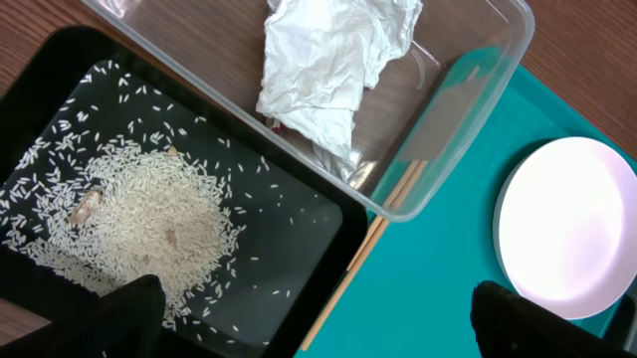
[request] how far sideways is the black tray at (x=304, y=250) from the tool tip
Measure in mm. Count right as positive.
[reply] -15
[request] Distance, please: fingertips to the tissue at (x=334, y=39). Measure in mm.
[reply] 211
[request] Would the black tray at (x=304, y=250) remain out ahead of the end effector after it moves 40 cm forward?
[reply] nope
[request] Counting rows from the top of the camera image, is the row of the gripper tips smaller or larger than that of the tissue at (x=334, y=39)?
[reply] larger
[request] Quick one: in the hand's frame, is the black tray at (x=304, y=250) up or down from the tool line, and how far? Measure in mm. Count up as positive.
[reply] -113
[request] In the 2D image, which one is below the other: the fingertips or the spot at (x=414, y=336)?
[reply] the spot at (x=414, y=336)
